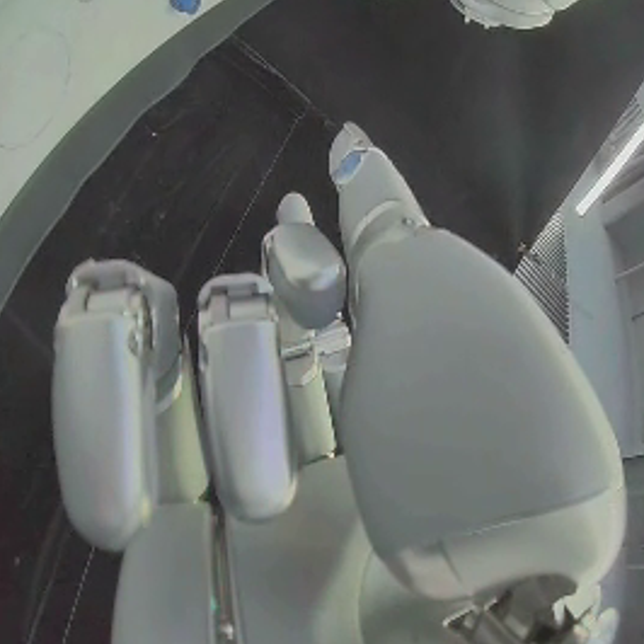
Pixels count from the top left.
The actual distance between the surface at 180,59 and the surface at 548,209 is close to fifty-four inches.
The vector from the surface at 637,30 to the surface at 536,136 has a length of twenty-two inches.
By my estimate, the surface at 536,136 is thirty-seven inches from the camera.
A string stretched from the surface at 599,112 to the surface at 529,187 would measure fifteen inches.
The camera is separated from the surface at 180,59 by twelve inches.
Measured from the camera, the farther of the surface at 611,337 and the surface at 548,209 is the surface at 611,337.
The z-distance from the camera to the surface at 599,112 is thirty-two inches.
